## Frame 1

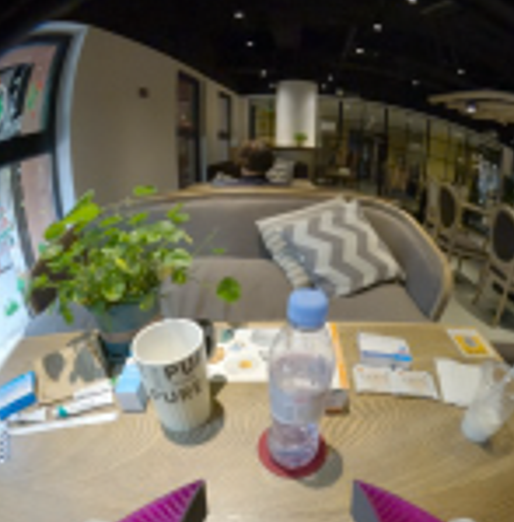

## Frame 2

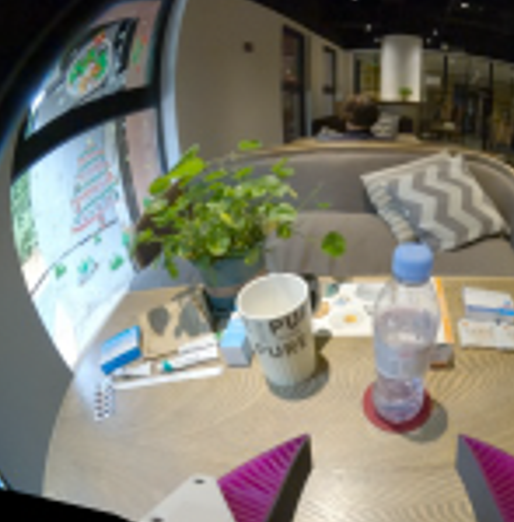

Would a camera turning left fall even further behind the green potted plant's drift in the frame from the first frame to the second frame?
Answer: yes
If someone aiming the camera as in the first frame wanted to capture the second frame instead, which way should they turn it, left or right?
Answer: left
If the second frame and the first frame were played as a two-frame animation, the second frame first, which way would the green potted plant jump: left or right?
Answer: left
